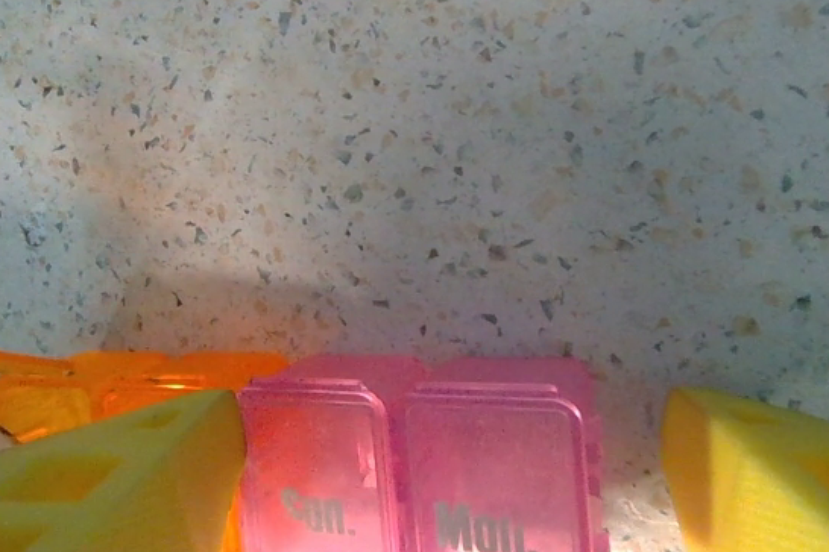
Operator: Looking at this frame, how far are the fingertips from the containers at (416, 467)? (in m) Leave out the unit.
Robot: 0.010
